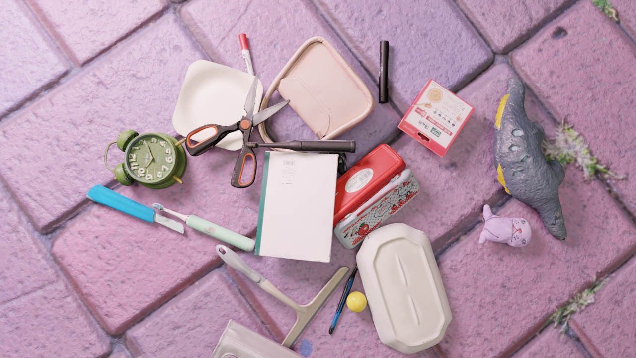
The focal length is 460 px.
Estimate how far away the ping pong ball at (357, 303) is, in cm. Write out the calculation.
Edges: (356, 291), (356, 312)
Real size parallel to the image plane ≈ 4.3 cm
Apparent size = 312 - 291 = 21 px
Distance = focal length * real size / apparent size = 460 * 4.3 / 21 = 94.2 cm
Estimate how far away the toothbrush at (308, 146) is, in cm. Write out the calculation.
Edges: (247, 144), (355, 146)
Real size parallel to the image plane ≈ 21.1 cm
Apparent size = sqrt((355 - 247)^2 + (146 - 144)^2) = 108 px
Distance = focal length * real size / apparent size = 460 * 21.1 / 108 = 89.9 cm
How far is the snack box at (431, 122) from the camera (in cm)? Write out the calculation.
Edges: (452, 92), (419, 142)
Real size parallel to the image plane ≈ 12.4 cm
Apparent size = sqrt((452 - 419)^2 + (142 - 92)^2) = 60 px
Distance = focal length * real size / apparent size = 460 * 12.4 / 60 = 95.1 cm
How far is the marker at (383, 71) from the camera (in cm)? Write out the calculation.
Edges: (384, 40), (383, 103)
Real size parallel to the image plane ≈ 13.3 cm
Apparent size = sqrt((384 - 383)^2 + (103 - 40)^2) = 63 px
Distance = focal length * real size / apparent size = 460 * 13.3 / 63 = 97.1 cm
